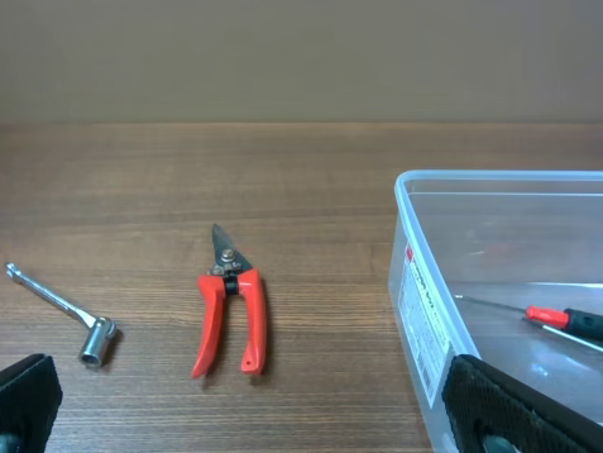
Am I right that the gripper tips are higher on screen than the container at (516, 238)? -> No.
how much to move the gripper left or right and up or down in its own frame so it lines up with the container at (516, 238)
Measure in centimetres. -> Right by 19.7 cm, then down by 7.0 cm.
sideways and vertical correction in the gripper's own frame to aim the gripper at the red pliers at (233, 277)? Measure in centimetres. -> Left by 1.9 cm, then down by 11.3 cm.
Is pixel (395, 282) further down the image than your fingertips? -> No.
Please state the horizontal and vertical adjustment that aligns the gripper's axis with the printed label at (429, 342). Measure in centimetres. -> Right by 8.9 cm, then down by 7.2 cm.
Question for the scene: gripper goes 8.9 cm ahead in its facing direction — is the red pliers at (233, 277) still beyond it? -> Yes.
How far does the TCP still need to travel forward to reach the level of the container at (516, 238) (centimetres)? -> 20.3 cm.
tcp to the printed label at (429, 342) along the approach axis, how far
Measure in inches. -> 3.6 in.
